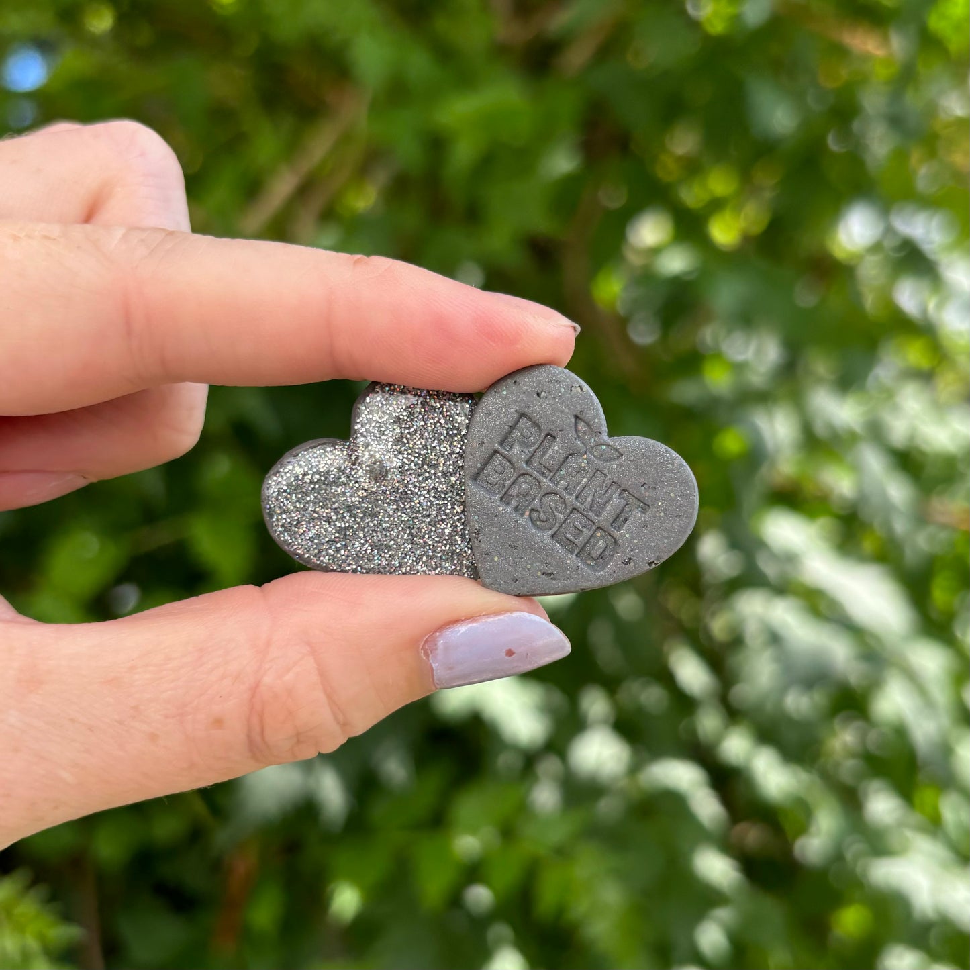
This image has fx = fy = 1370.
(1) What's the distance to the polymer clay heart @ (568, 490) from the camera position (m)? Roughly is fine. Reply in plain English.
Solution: The estimated depth of the polymer clay heart @ (568, 490) from the camera is 0.14 metres.
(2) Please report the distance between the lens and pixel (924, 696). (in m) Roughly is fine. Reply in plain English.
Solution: The camera sees pixel (924, 696) at a depth of 0.19 metres.
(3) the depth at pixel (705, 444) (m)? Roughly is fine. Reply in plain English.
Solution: The camera is separated from pixel (705, 444) by 0.19 metres.
